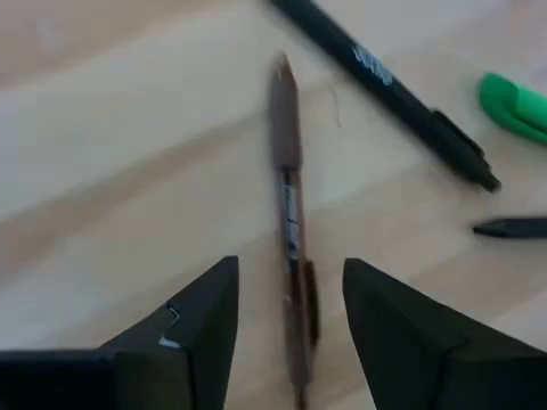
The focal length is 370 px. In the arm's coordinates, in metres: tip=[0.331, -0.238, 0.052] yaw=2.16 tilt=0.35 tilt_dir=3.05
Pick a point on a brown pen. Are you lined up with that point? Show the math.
Brown pen: at (288, 216)
Going straight down, the gripper lands at: (262, 249)
Error right in the picture ≈ 0.009 m
Error up in the picture ≈ 0.013 m
Picture right, in the arm's axes = (cos(yaw), sin(yaw)) = (cos(2.16), sin(2.16)) = (-0.556, 0.831)
Picture up, in the arm's axes = (-sin(yaw), cos(yaw)) = (-0.831, -0.556)
Move = error right × picture right + error up × picture up = 0.009 × (-0.556, 0.831) + 0.013 × (-0.831, -0.556) = (-0.016, 0.000) m
New position = tip + move = (0.331, -0.238) + (-0.016, 0.000) = (0.315, -0.238) m
Distance to move = √((-0.016)² + 0.000²) = 0.016 m
Lined up (within 0.02 m)? 0.016 < 0.02, so yes
